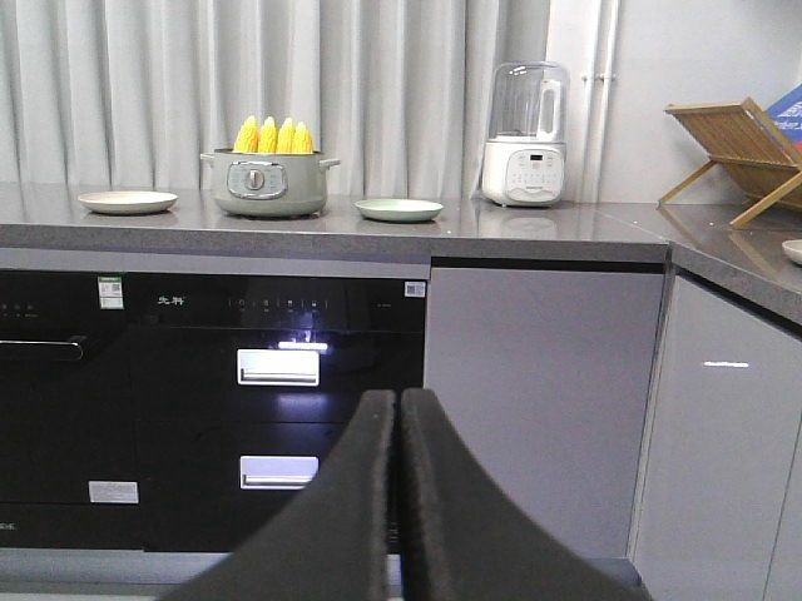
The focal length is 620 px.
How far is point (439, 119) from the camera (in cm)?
174.2
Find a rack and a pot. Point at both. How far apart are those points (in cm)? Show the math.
Rack: pixel (742, 140), depth ≈ 144.9 cm
Pot: pixel (263, 184), depth ≈ 125.0 cm
Difference across the image ≈ 107.9 cm
Depth difference = 144.9 - 125.0 = 19.9 cm
Straight-line distance = sqrt(difference across the image^2 + depth difference^2) = sqrt(107.9^2 + 19.9^2) = 109.7 cm
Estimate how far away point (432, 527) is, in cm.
7.2
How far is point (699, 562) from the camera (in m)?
1.074
